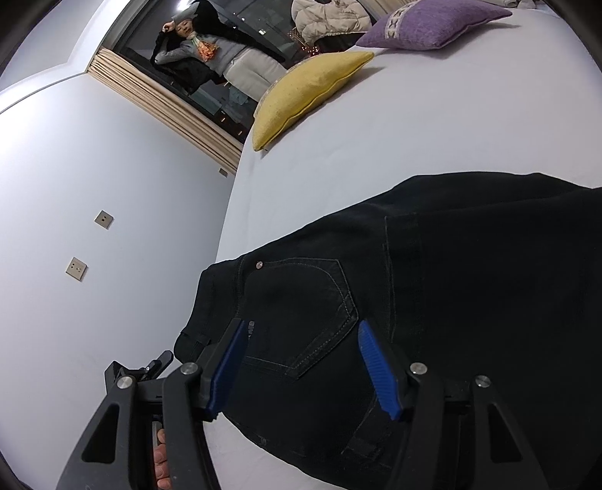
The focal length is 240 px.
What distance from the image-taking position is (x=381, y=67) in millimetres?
471

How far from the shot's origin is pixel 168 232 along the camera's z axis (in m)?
1.29

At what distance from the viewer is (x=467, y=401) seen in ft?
0.17

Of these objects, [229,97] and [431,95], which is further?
[229,97]

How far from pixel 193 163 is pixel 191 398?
82.29 inches

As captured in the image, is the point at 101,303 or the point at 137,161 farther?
the point at 137,161

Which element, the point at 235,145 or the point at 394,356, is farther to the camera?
the point at 235,145

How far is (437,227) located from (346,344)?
107 mm

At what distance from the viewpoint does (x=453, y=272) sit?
0.13 m

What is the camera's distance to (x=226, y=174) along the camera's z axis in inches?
82.55

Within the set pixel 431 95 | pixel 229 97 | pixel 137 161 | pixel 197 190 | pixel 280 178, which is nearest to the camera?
pixel 431 95

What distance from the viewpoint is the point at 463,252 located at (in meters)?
0.13

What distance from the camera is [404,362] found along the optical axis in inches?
3.00

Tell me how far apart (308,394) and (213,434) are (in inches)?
6.56

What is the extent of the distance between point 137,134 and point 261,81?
3.529 ft

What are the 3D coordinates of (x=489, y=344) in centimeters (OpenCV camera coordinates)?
(11.3, 5.7, 9.9)

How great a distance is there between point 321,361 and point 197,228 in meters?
1.53

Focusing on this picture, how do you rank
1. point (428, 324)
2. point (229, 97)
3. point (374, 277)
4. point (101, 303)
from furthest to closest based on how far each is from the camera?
point (229, 97)
point (101, 303)
point (374, 277)
point (428, 324)

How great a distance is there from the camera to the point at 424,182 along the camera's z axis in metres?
0.18

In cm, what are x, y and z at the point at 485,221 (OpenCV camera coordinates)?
(12.9, -1.9, 12.9)

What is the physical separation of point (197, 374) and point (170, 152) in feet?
6.69

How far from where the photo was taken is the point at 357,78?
1.713ft

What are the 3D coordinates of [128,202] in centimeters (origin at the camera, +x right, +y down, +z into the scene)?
(-102.9, -26.7, 113.3)
